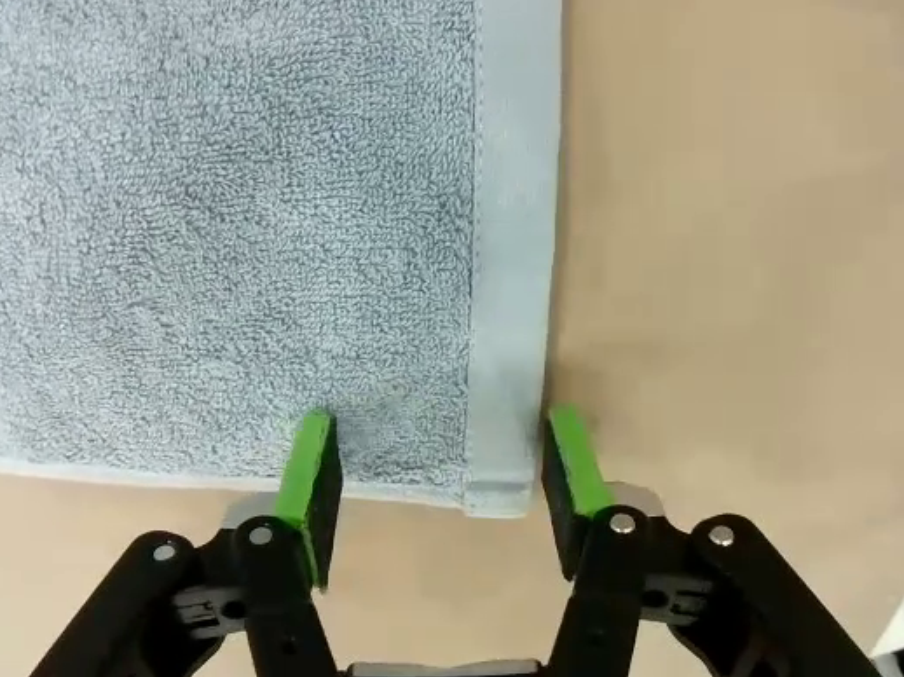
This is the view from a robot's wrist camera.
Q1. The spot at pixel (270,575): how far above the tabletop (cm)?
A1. 6.8

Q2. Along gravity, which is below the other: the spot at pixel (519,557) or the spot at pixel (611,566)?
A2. spot at pixel (519,557)

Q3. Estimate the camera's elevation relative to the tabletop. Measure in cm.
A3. 13.4

